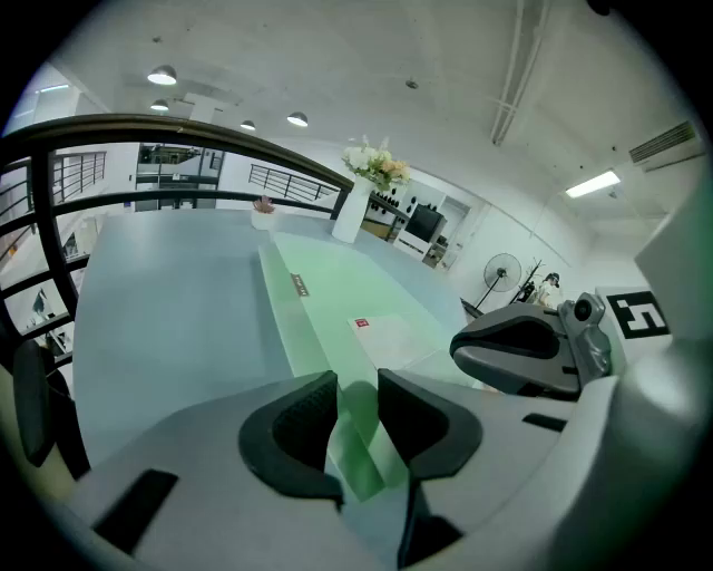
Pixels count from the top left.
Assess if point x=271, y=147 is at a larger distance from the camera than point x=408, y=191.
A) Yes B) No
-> B) No
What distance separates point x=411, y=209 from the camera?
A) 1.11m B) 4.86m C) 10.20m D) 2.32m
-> B) 4.86m
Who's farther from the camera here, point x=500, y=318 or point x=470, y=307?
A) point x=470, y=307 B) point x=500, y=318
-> A) point x=470, y=307
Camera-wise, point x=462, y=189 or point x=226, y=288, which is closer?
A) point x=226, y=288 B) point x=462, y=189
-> A) point x=226, y=288
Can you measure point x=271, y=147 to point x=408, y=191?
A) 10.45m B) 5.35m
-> B) 5.35m
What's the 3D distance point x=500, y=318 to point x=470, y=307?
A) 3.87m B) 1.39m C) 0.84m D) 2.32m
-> A) 3.87m
